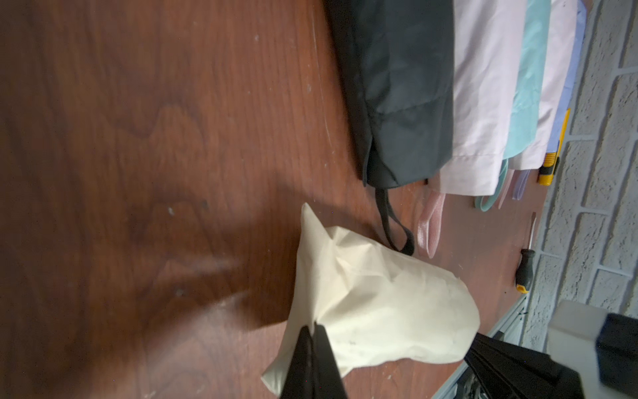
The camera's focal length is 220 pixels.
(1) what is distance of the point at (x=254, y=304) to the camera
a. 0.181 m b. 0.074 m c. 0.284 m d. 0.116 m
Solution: d
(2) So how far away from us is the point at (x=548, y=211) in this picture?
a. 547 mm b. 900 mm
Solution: a
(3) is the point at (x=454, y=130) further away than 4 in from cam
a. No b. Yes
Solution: b
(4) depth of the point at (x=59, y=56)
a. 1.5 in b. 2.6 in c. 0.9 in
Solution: b
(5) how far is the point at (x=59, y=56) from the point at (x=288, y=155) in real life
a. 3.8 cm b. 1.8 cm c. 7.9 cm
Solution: c
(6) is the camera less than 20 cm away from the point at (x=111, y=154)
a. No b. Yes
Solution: b
